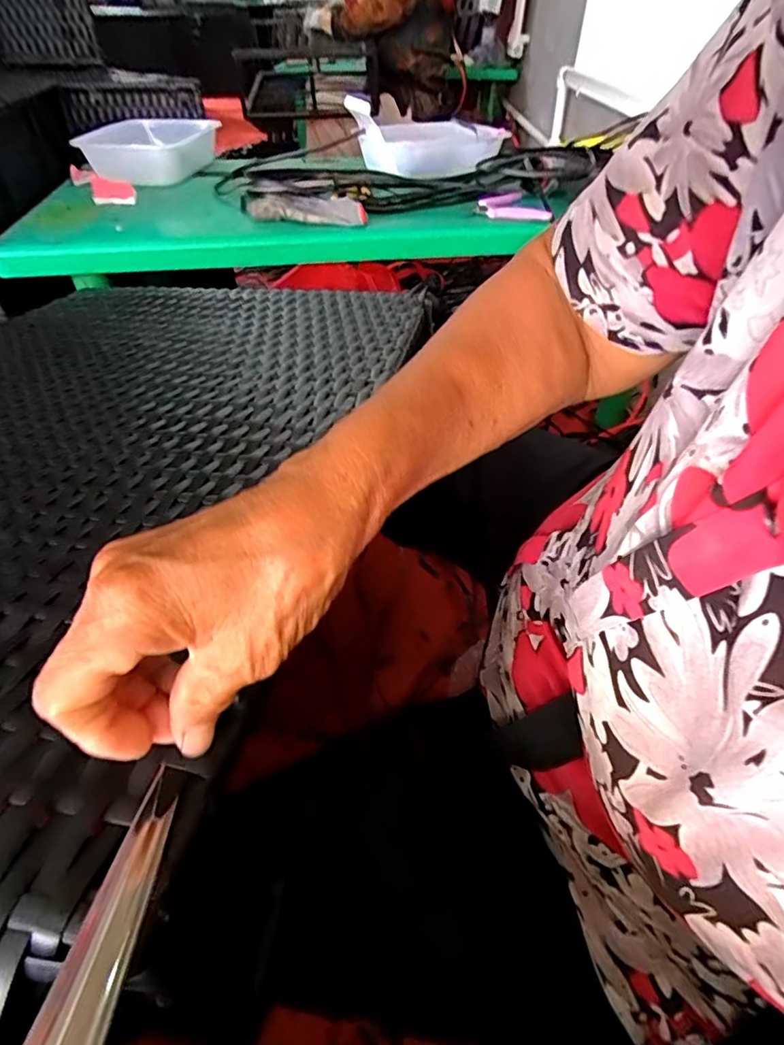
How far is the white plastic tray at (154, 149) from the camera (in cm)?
103.7
